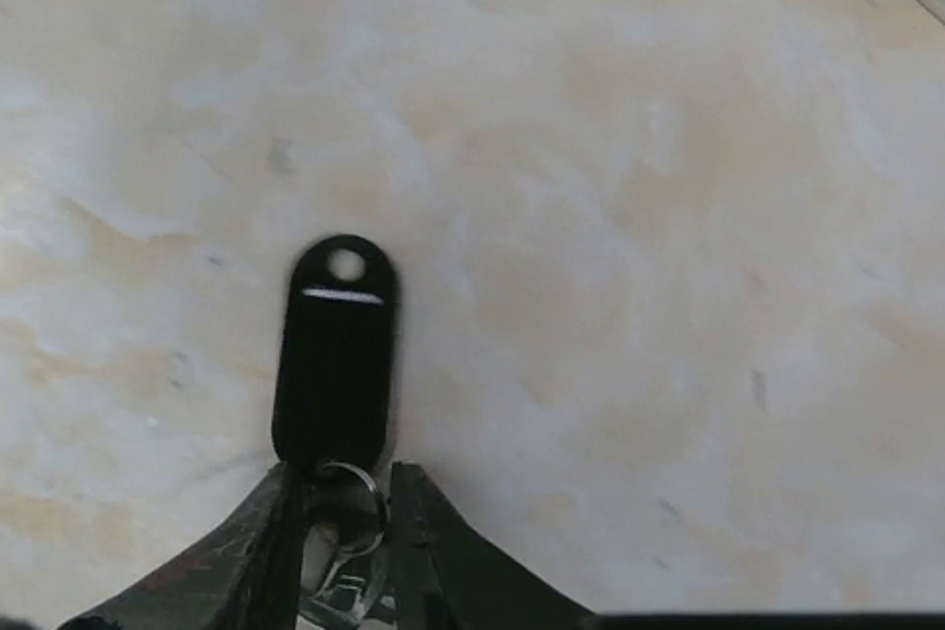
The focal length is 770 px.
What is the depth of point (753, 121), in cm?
15.3
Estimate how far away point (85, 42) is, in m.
0.151
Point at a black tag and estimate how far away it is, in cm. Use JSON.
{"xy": [333, 394], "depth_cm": 15.0}
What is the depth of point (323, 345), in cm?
15.1
